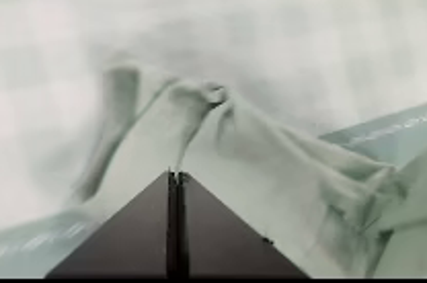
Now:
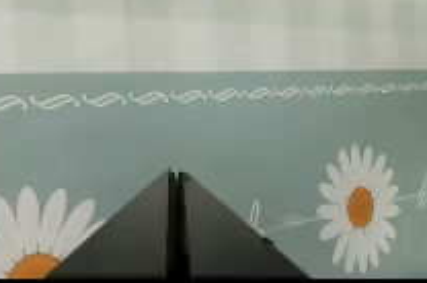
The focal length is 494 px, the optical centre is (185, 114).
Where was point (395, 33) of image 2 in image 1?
[355, 92]
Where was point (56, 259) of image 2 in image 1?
out of view
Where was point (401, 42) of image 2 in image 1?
[362, 97]
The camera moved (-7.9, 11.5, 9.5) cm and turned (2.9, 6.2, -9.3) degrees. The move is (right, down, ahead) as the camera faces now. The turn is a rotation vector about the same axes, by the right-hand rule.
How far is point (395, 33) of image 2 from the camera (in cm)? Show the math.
Match in image 1: (355, 92)
Lens distortion: small
Corrected for the turn = (355, 92) rotated by (-2.9, -6.2, 9.3) degrees = (297, 140)
Shift in y = 140 - 33 = 107 px
Pixels from centre = 140 - 114 = 26 px
Depth = (focal length × move down - pixels from centre × move ahead) / shift = (494 × 11.5 - 26 × 9.5) / 107 = (5681 - 247) / 107 = 5434 / 107 = 50.8 cm
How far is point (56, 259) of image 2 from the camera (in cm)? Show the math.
Match in image 1: out of view, so can't triangulate
Depth ≈ 31.4 cm
